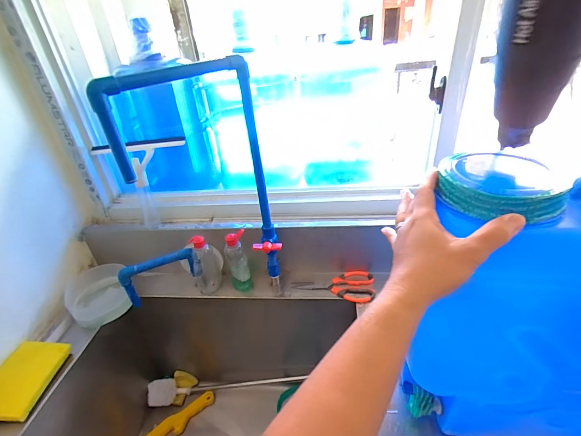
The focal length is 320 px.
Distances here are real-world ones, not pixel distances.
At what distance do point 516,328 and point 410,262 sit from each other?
148 mm

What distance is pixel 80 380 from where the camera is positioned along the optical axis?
674 mm

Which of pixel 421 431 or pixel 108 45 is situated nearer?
pixel 421 431

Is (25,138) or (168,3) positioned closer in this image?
(25,138)

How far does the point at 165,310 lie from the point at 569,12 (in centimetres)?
97.6

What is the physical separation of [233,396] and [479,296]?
0.86m

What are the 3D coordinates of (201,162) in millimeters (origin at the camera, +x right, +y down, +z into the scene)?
(-331, -208, 1190)

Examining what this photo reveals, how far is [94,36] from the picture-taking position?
0.86 meters

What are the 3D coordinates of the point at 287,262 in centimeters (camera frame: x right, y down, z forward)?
(-0.7, 11.9, 85.9)

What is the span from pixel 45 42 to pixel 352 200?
2.601 ft

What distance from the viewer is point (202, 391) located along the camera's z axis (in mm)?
981

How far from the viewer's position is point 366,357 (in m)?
0.27

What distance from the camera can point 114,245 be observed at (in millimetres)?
948

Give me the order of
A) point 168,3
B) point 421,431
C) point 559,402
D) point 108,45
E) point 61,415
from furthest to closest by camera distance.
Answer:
point 168,3, point 108,45, point 61,415, point 421,431, point 559,402

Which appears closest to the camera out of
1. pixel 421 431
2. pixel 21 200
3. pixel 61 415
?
pixel 421 431

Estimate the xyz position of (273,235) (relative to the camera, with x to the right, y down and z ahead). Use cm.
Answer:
(-4.0, 4.1, 73.7)

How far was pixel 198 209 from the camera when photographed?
935 mm

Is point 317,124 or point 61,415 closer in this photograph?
point 61,415

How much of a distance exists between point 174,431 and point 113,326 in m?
0.35

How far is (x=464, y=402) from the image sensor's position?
43.3cm

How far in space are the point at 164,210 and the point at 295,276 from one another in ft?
1.34

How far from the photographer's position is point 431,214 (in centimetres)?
32.2

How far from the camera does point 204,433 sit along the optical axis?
0.90 meters
